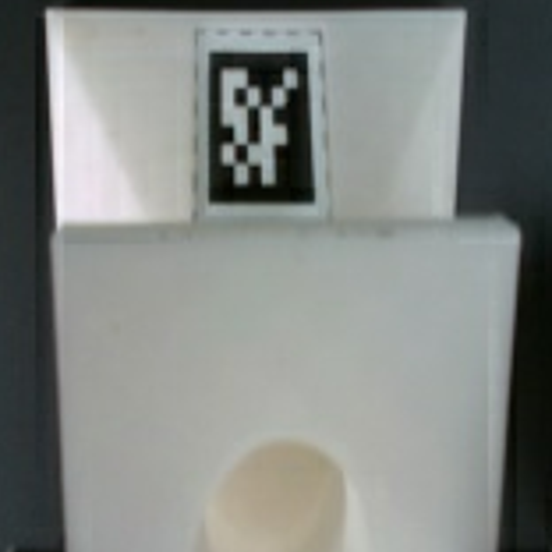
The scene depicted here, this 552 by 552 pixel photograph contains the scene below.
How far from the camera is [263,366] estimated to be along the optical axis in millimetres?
63

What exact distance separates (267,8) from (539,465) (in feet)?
0.315

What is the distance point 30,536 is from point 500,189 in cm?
12.6

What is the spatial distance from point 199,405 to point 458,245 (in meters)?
0.031

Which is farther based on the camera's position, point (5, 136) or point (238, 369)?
point (5, 136)

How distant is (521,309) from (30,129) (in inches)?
4.73

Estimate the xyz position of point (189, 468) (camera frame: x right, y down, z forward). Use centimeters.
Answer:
(-1.0, 1.2, 6.3)

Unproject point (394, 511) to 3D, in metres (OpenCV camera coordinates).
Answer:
(0.014, 0.016, 0.067)

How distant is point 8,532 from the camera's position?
13.7cm

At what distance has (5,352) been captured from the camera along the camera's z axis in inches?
5.13

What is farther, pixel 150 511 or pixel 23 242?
pixel 23 242

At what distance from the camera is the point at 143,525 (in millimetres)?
63

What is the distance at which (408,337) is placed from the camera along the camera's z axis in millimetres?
65

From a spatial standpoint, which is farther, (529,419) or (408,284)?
(529,419)

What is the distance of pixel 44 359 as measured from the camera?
0.131 meters

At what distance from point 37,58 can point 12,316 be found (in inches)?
1.37

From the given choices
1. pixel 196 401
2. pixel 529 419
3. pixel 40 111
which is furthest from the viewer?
pixel 529 419

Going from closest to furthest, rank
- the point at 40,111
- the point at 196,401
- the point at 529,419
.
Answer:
the point at 196,401
the point at 40,111
the point at 529,419

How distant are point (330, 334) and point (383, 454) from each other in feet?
0.035

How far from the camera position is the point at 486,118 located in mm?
136

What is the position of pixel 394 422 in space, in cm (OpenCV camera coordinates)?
(1.4, 1.0, 6.6)

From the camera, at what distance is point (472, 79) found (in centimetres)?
13.4

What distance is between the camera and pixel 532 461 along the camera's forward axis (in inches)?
5.87
